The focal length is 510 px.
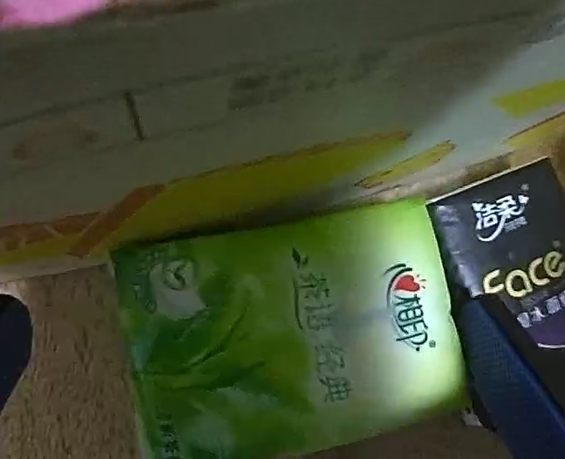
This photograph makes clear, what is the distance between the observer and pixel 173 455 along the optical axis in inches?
3.79

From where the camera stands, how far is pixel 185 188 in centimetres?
7.4

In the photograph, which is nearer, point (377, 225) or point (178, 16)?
point (178, 16)

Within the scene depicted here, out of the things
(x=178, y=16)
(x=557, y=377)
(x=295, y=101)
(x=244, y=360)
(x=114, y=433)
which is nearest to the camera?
(x=178, y=16)

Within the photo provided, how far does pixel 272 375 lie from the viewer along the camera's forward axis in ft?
0.333

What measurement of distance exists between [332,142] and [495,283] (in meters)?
0.071

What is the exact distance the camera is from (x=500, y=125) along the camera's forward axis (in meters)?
0.103

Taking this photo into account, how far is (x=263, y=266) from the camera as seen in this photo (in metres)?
0.107

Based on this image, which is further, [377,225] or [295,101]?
[377,225]

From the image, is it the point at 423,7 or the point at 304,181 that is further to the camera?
the point at 304,181

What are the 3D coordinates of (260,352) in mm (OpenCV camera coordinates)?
(-4, 25, 102)

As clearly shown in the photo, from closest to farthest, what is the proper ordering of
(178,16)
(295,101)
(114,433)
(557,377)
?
(178,16) < (295,101) < (557,377) < (114,433)

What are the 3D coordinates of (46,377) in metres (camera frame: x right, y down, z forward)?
(-0.062, 0.042, 0.124)

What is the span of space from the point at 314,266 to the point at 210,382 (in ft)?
0.106

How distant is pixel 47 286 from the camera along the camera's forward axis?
0.129m

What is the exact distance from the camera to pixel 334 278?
0.356ft

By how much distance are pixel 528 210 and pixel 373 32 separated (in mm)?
106

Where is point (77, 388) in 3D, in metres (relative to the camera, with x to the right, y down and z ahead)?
(-0.053, 0.044, 0.124)

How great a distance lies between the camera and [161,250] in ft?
0.348

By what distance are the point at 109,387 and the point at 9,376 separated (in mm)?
35

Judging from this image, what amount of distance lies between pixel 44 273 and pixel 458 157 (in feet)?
0.353

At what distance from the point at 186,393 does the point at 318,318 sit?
3.1 centimetres

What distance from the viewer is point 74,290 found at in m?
0.130
